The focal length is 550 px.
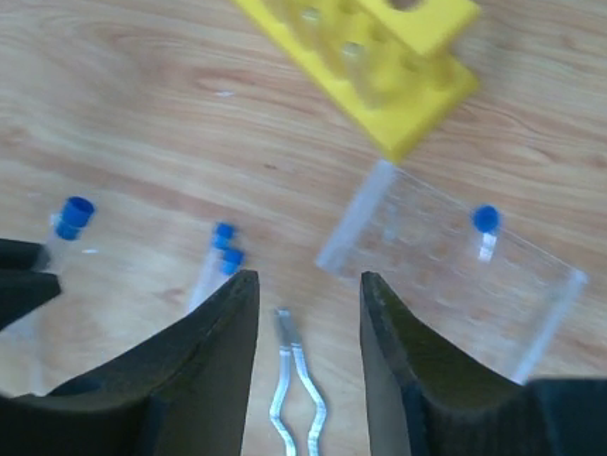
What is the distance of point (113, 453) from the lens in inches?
2.11

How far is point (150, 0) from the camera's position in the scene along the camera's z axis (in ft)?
1.439

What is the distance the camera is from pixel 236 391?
11.7 cm

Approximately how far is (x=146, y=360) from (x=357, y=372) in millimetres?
271

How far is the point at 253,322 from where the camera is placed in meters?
0.141

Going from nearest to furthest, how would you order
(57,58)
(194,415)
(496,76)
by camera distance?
(194,415)
(496,76)
(57,58)

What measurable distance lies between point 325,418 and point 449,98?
0.216 meters

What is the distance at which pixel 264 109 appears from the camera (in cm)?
39.4

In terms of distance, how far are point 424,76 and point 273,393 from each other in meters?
0.226

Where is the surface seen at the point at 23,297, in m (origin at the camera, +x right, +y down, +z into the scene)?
(-0.126, 0.031, 0.254)

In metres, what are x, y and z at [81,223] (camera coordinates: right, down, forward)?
(-0.102, -0.002, 0.256)

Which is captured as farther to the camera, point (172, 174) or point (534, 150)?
point (172, 174)

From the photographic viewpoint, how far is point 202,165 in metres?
0.399

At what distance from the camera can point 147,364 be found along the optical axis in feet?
0.281

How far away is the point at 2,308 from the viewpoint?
0.813 feet

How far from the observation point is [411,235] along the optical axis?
34.9cm

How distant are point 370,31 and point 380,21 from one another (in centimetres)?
8.8

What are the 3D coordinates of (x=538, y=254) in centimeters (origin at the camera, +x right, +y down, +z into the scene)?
(14.3, 1.6, 32.6)

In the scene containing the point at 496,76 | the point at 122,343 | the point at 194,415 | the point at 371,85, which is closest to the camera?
the point at 194,415

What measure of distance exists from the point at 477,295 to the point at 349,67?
157 millimetres

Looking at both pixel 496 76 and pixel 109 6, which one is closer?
pixel 496 76

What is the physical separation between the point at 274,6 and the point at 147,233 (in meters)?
0.183

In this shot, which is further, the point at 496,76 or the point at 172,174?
the point at 172,174
